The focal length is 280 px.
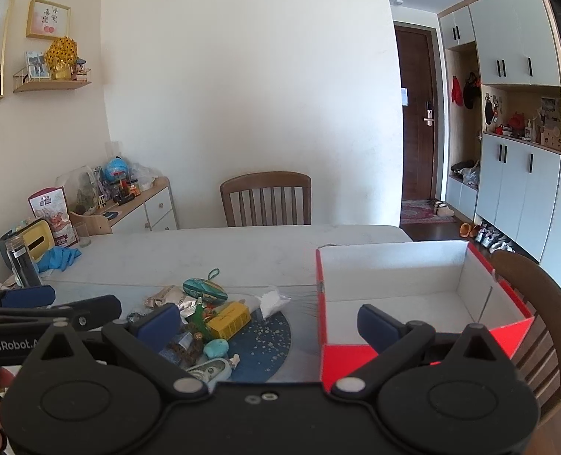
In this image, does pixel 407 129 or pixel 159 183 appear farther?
pixel 407 129

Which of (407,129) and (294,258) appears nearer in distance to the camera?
(294,258)

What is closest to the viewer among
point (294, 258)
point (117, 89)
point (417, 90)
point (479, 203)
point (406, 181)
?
point (294, 258)

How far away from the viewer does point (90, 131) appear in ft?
3.856

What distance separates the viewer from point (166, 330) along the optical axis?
0.107 meters

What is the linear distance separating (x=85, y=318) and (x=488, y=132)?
282.8 centimetres

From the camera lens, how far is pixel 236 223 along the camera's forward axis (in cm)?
146.9

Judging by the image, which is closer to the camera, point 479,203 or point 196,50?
point 196,50

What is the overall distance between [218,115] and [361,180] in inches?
32.49

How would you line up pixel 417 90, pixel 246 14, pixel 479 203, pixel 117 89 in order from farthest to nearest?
pixel 417 90, pixel 479 203, pixel 117 89, pixel 246 14

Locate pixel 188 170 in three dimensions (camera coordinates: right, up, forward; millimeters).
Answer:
(-505, 320, 1441)

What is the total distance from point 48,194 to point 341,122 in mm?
1347

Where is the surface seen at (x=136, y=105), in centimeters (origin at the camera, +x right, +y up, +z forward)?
(-80.2, 70.5, 129.1)

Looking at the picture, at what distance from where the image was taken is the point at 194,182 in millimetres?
1469

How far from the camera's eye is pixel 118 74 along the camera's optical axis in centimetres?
120.8

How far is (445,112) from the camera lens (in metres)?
2.465

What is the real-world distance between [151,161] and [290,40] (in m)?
1.003

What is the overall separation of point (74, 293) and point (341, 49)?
1489 millimetres

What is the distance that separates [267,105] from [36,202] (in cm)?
113.4

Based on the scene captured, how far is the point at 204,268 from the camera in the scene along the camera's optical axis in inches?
24.48

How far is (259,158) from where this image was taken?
1409 mm

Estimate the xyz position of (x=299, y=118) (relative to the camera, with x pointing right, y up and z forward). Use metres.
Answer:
(0.098, 0.552, 1.319)

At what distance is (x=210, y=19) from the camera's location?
3.626 ft
